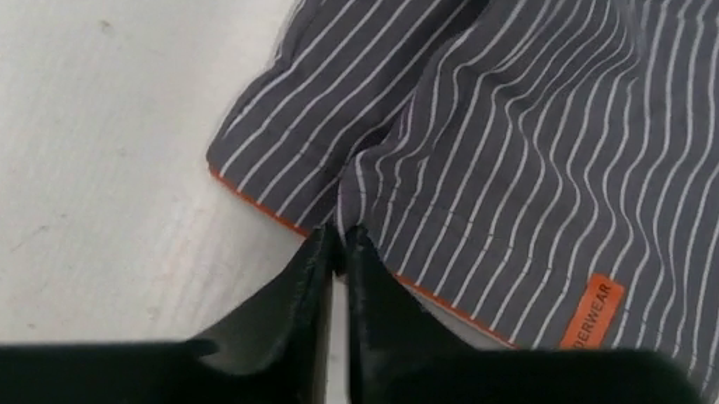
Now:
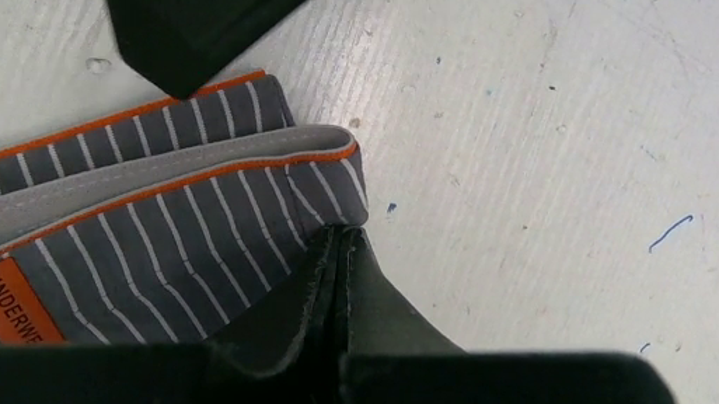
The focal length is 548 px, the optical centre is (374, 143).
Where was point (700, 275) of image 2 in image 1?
out of view
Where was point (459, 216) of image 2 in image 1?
out of view
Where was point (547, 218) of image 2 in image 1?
out of view
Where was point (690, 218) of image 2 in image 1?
out of view
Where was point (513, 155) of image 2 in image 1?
out of view
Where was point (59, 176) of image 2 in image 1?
out of view
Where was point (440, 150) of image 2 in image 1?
out of view
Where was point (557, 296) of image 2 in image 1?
out of view
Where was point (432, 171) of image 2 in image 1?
out of view
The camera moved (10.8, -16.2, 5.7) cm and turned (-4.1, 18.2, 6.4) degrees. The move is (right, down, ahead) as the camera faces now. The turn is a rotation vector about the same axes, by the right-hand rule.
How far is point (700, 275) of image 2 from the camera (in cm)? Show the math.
Match in image 1: out of view, so can't triangulate
Estimated depth ≈ 21.1 cm
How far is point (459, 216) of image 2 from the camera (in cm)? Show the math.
Match in image 1: out of view, so can't triangulate
Estimated depth ≈ 16.7 cm
